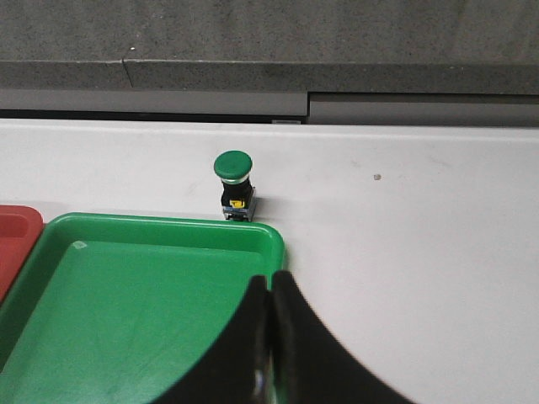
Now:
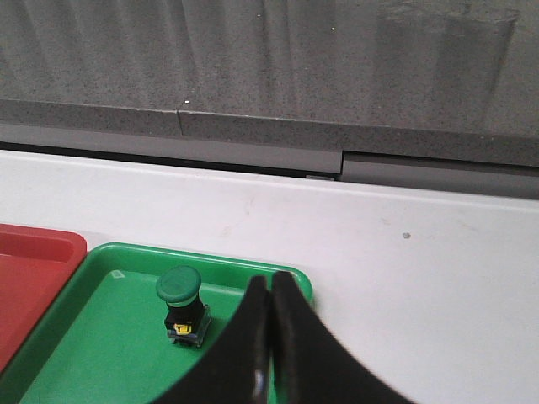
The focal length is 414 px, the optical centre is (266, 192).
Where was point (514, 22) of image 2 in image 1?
out of view
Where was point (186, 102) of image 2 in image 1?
[132, 49]
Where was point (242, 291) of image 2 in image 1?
[213, 251]
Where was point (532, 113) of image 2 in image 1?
[503, 36]
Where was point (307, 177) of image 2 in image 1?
[273, 122]
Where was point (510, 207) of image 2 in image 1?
[480, 137]
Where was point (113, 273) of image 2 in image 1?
[75, 244]
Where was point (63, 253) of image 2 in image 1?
[17, 229]
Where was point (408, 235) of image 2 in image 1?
[379, 176]
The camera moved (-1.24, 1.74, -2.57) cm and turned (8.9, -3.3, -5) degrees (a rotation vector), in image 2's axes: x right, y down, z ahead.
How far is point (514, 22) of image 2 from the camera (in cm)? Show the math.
In image 1: out of view, so can't triangulate
Depth ≈ 77.1 cm
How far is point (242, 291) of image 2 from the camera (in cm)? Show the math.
In image 1: (213, 251)
Lens distortion: small
Corrected for the turn = (213, 251) rotated by (-8.9, 3.3, 5) degrees = (228, 314)
Shift in y = 314 - 291 = 23 px
Pixels from centre = 314 - 192 = 122 px
Depth = (focal length · move down - pixels from centre · move ahead) / shift = (414 · 1.74 - 122 · (-2.57)) / 23 = (720.36 - (-313.54)) / 23 = 1033.9 / 23 = 45.0 cm
